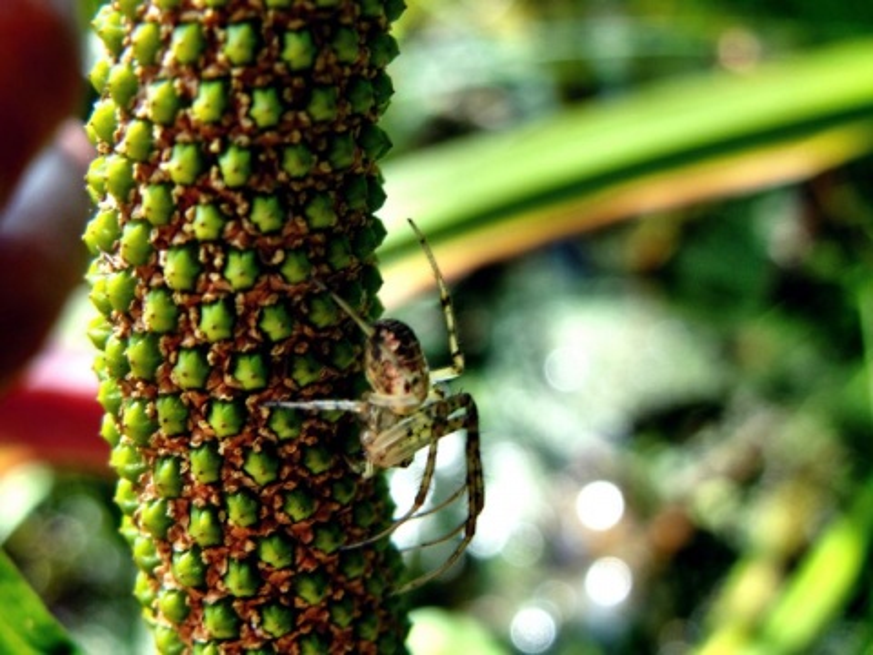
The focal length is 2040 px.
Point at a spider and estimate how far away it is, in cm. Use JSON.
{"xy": [411, 415], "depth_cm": 11.6}
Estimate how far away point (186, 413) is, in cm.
10.2
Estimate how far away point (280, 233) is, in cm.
9.9
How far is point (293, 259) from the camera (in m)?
0.100
